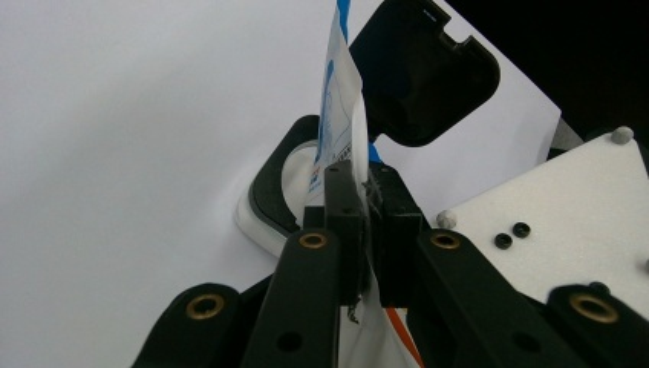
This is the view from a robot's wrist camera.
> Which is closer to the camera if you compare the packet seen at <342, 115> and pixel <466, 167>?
The packet seen at <342, 115>.
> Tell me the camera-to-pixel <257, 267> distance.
0.246 m.
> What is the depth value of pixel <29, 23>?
0.233 m.
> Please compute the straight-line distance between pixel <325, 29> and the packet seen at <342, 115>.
0.243 m.
